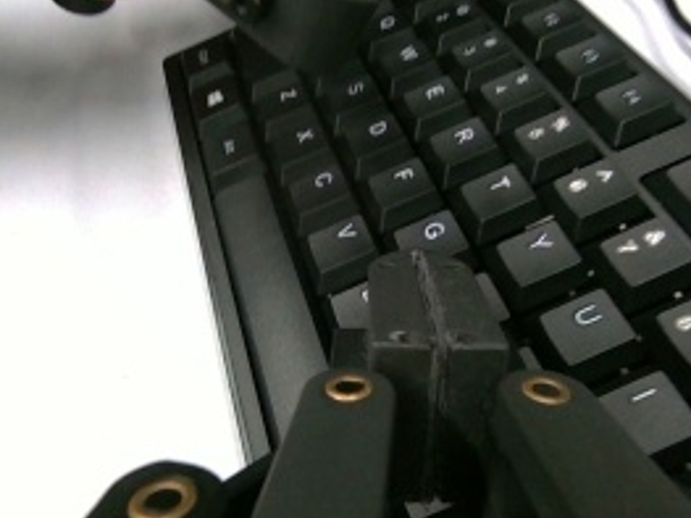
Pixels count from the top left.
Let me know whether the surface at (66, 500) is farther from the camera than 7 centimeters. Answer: Yes.
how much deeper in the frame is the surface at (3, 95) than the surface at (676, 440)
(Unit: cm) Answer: Roughly 14.4 centimeters.
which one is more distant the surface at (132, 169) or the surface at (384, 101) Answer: The surface at (132, 169).
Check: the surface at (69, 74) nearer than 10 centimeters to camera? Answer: No.
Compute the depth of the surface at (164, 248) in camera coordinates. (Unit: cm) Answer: Roughly 17.4 centimeters.
